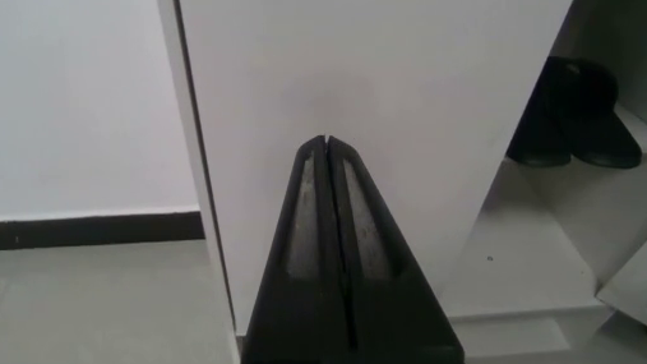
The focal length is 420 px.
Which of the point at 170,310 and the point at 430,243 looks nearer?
the point at 430,243

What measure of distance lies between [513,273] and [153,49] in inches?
22.33

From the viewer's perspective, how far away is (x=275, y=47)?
248mm

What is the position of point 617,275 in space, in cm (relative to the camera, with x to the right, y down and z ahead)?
(35.9, 11.4, 54.4)

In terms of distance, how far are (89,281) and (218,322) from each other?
238 mm

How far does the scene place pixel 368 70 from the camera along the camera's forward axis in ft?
0.889

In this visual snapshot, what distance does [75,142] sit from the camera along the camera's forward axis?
59.5 cm

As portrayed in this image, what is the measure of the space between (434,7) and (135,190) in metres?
0.577

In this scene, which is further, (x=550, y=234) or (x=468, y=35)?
(x=550, y=234)

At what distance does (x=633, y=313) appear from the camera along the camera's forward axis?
552mm

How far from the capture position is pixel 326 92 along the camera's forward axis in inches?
10.88

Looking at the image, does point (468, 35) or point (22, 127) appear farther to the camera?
point (22, 127)

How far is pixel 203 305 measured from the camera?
0.678 metres

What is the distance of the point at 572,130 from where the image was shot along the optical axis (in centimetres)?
46.1

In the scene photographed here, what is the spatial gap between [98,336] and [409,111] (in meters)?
0.601

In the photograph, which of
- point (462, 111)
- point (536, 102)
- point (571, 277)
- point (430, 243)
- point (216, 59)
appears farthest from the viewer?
point (571, 277)

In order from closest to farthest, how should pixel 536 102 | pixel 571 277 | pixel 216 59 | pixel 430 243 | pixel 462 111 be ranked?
pixel 216 59
pixel 462 111
pixel 430 243
pixel 536 102
pixel 571 277

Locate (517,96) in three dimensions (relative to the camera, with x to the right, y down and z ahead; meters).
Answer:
(0.138, -0.061, 0.308)

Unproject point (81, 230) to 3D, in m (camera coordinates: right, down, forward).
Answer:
(-0.424, 0.085, 0.703)

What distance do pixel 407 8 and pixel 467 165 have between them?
15.0 centimetres

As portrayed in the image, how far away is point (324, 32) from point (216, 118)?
0.089 metres

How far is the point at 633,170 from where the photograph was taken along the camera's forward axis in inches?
20.58

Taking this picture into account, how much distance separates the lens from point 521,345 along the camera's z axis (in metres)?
0.668
